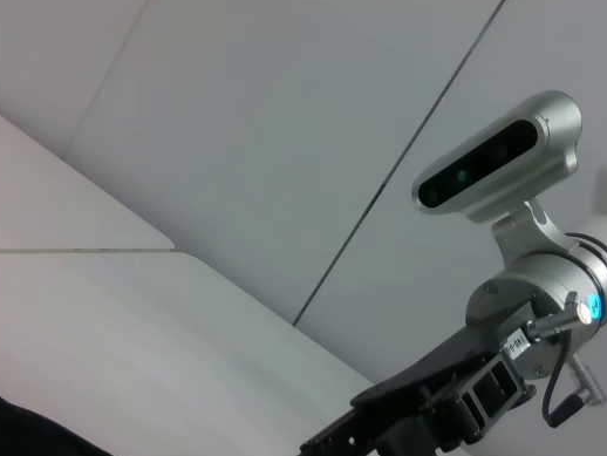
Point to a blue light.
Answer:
(594, 307)

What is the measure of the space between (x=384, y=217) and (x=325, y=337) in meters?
0.164

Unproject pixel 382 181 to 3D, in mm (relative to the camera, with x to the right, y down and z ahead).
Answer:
(95, -56, 858)

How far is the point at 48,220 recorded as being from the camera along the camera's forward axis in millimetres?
697

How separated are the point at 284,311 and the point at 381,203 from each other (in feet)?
0.592

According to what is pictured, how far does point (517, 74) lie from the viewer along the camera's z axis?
2.683ft

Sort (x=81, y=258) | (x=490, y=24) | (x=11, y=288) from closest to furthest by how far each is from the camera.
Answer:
1. (x=11, y=288)
2. (x=81, y=258)
3. (x=490, y=24)

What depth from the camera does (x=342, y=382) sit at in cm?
76.8

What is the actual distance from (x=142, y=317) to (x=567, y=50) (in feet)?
1.780

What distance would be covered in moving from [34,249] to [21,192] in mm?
140

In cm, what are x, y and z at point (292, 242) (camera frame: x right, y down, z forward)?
(-1.4, 1.8, 88.7)

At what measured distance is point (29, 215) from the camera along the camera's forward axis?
2.247ft

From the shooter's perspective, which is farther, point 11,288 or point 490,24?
point 490,24

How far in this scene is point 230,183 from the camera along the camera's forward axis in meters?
0.906

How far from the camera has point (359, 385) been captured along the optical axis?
0.798 meters

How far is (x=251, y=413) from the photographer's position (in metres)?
0.560

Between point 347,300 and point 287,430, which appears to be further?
point 347,300

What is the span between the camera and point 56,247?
643mm
